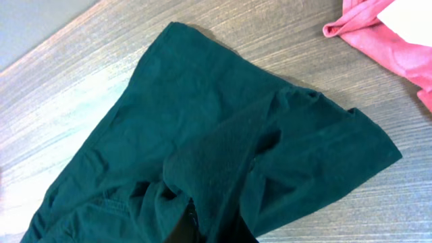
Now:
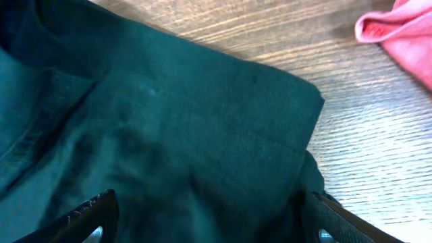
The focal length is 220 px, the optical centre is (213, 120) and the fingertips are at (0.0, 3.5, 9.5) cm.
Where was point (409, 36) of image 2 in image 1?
[350, 31]
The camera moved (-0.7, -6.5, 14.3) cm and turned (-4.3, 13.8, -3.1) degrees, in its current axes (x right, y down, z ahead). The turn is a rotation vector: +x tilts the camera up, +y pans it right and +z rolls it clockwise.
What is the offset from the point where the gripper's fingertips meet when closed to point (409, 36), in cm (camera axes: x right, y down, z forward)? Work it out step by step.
Match in image 1: (350, 31)
Lens distortion: small
Corrected for the turn = (350, 31) rotated by (4.3, -13.8, 3.1) degrees = (292, 28)
Parallax in x = 292 - 409 = -117 px
Pixels from centre = 292 - 213 = 79 px
Depth = (focal length · move right - pixels from centre · move ahead) / parallax = (220 · (-0.7) - 79 · 14.3) / (-117) = (-154 - 1129.7) / (-117) = -1283.7 / (-117) = 11.0 cm
Right of the camera ≈ 9.9 cm
Down from the camera ≈ -4.3 cm
From the fingertips = (right, down, depth) - fingertips = (9.9, -4.3, 11.0) - (0.0, 3.5, 9.5) = (9.9, -7.8, 1.5) cm
Would closing now pinch that exact spot? no
